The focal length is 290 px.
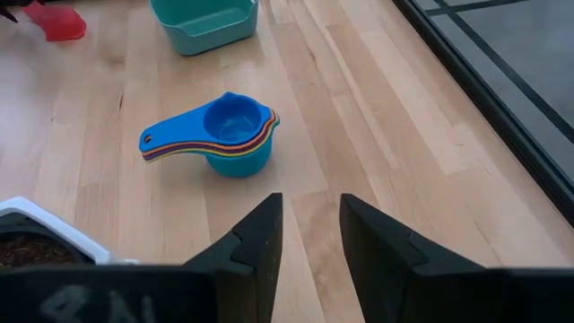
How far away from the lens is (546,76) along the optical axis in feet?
4.89

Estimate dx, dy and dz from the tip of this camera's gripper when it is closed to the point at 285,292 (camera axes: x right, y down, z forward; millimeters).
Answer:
(-10, 108, 166)

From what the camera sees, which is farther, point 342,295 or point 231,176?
point 231,176

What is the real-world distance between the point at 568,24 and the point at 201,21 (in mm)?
2268

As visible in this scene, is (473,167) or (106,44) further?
(106,44)

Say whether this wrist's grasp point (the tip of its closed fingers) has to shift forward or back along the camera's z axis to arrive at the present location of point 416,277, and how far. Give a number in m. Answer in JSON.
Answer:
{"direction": "back", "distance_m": 0.053}

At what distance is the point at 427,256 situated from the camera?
6.2cm

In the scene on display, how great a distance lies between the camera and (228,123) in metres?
0.33

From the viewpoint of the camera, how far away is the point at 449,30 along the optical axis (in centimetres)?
170.1

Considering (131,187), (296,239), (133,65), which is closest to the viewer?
(296,239)

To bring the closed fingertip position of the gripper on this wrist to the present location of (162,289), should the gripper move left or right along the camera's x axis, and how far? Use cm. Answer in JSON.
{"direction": "left", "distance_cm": 2.5}

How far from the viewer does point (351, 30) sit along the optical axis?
48.5cm

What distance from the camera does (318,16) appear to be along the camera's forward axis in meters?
0.51

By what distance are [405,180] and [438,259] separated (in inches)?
11.74

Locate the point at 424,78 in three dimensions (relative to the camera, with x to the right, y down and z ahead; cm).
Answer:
(20.6, -12.1, 42.6)

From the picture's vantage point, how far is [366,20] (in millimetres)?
502

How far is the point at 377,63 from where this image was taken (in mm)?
444

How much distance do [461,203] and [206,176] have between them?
292 mm

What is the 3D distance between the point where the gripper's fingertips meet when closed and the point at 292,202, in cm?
21.7

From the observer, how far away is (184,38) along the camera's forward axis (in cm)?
41.7

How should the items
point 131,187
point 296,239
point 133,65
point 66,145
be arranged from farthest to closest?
point 133,65, point 66,145, point 131,187, point 296,239

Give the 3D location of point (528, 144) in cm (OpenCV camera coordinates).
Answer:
(29.1, -1.8, 34.2)

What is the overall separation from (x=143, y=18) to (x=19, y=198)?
0.43 meters

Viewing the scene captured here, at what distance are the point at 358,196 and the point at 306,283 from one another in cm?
11.1

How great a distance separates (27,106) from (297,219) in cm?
40.1

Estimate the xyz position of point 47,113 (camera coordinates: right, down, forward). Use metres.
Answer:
(-0.321, -0.063, 0.388)

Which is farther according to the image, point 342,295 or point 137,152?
point 137,152
